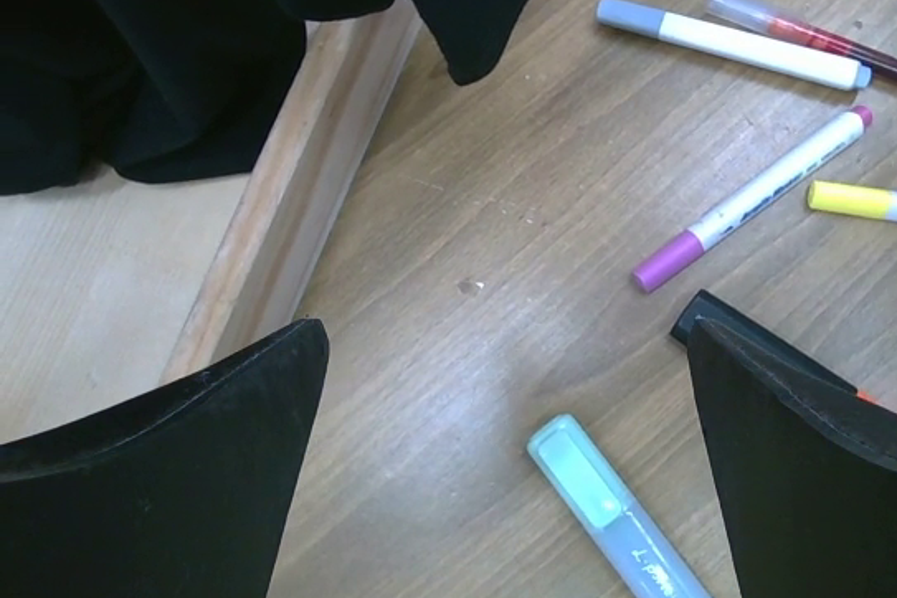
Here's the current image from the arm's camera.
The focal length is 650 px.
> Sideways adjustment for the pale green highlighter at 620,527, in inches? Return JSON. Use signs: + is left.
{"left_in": -1.6}
